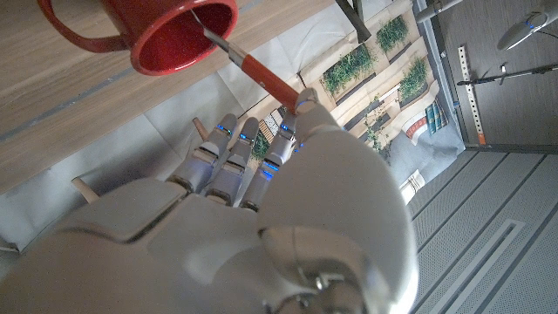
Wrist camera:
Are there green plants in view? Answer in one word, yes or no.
Yes
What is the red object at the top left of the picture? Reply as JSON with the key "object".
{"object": "mug"}
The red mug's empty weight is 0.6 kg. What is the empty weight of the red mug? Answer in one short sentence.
The red mug weighs 0.6 kg when empty.
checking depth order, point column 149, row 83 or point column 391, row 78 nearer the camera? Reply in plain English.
Looking at point column 149, row 83 and point column 391, row 78, what sits nearer the lens is point column 149, row 83.
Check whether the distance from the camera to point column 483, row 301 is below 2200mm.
Yes.
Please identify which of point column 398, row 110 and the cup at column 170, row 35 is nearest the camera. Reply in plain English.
Between point column 398, row 110 and the cup at column 170, row 35, the one that comes first in depth is the cup at column 170, row 35.
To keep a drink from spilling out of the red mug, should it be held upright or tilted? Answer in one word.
Upright
